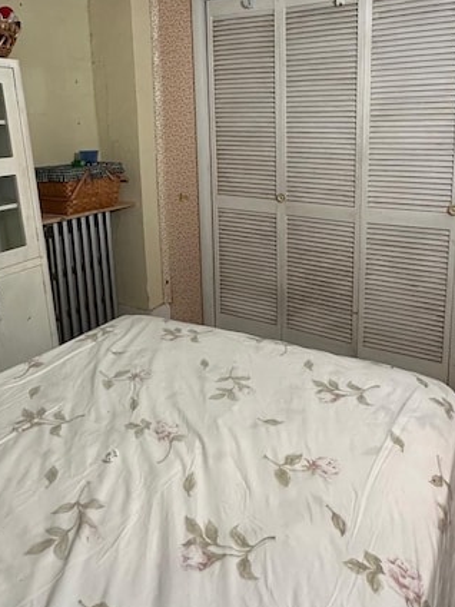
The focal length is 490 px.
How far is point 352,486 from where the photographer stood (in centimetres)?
113

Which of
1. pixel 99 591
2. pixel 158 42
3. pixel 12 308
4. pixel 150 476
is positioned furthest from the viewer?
pixel 158 42

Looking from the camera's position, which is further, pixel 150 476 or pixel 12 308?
pixel 12 308

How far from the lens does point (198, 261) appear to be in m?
3.12

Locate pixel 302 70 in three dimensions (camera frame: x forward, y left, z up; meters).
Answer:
(2.37, -0.40, 1.24)

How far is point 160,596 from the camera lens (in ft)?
3.02

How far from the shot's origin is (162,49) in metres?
2.69

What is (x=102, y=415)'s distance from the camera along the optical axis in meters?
1.39

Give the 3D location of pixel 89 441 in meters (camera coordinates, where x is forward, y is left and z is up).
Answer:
(1.30, 0.33, -0.31)

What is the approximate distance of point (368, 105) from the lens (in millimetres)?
2269

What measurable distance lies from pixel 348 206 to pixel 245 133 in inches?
28.2

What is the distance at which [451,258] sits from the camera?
2336 mm

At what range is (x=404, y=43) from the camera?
6.86 ft

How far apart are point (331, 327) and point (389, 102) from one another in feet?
4.12

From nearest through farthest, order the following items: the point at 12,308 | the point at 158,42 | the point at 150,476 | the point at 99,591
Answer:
the point at 99,591 → the point at 150,476 → the point at 12,308 → the point at 158,42

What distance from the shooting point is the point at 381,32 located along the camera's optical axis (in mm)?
2119

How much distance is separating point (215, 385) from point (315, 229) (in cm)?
142

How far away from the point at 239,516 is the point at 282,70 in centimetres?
214

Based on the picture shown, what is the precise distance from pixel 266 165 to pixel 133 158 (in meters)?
0.82

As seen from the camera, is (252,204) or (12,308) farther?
(252,204)

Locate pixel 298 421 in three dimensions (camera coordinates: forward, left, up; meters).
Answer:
(1.34, -0.18, -0.28)

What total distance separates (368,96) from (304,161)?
48cm
